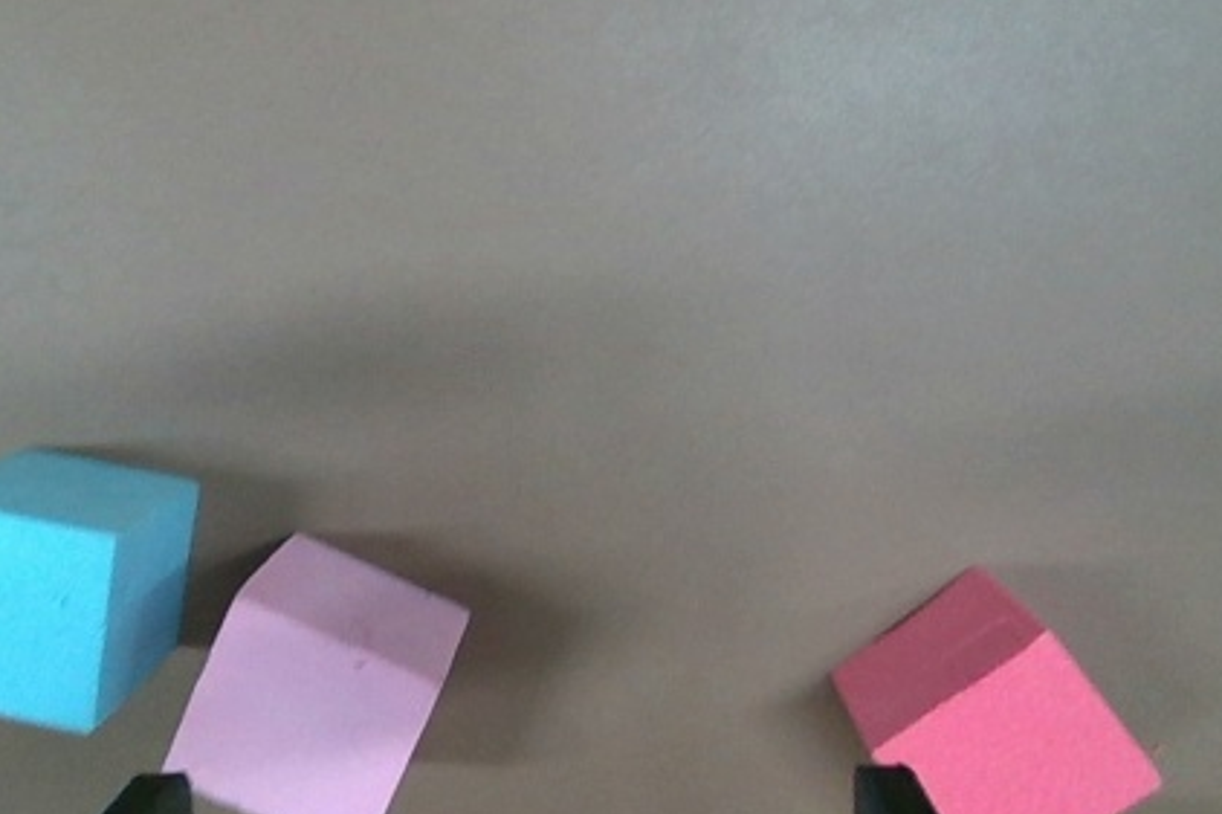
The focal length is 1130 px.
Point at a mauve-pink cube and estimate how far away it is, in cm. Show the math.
Position in the image: (319, 696)
Edges: (213, 648), (419, 740)
Span in the image = √((419 − 213)² + (740 − 648)²) = 226 px
True span ≈ 6.3 cm
Distance = focal length × true span / span in the image = 1130 × 6.3 / 226 = 31.5 cm
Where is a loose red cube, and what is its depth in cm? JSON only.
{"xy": [994, 722], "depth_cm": 31.0}
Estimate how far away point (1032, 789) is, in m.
0.313
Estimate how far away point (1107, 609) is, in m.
0.366
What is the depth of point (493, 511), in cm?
36.3
